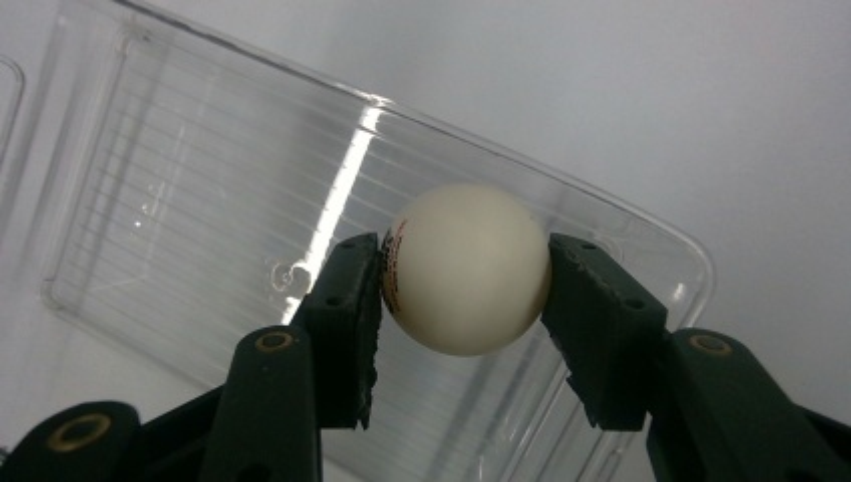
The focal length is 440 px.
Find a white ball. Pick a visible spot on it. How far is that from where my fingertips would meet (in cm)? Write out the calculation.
Where the fingertips would meet: at (462, 270), depth: about 11.4 cm
White ball: at (464, 276), depth: about 7.8 cm
Ahead = object depth - fingertip depth = 7.8 - 11.4 = -3.6 cm
Right of the fingertips: about -0.3 cm
Down from the fingertips: about -0.1 cm
Distance = sqrt(ahead^2 + right^2 + down^2) = sqrt((-3.6)^2 + (-0.3)^2 + (-0.1)^2) = 3.6 cm
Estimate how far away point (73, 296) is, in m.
0.231
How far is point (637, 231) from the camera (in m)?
0.178
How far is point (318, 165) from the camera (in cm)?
19.8
